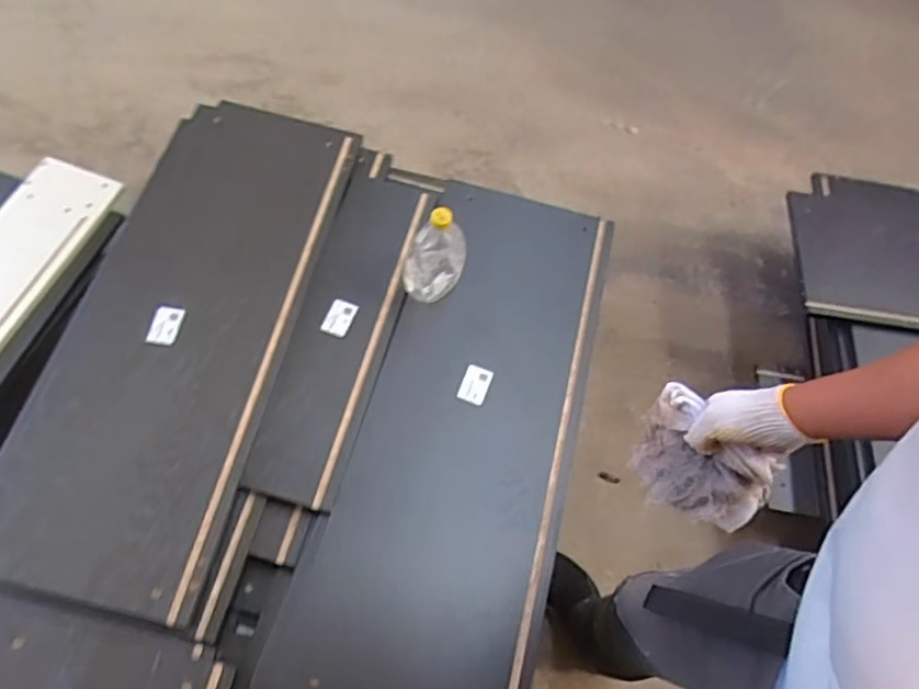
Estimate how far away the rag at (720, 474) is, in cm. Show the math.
Edge pixels: (644, 417), (767, 501)
True size ~ 17.0 cm
Size in pixels = sqrt((767 - 644)**2 + (501 - 417)**2) = 149 px
Focal length ~ 660 px
Depth = focal length * true size / size in pixels = 660 * 17.0 / 149 = 75.3 cm
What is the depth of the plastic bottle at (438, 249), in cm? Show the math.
Edge pixels: (452, 210), (409, 296)
True size ~ 15.3 cm
Size in pixels = sqrt((452 - 409)**2 + (296 - 210)**2) = 96 px
Depth = focal length * true size / size in pixels = 660 * 15.3 / 96 = 105.2 cm
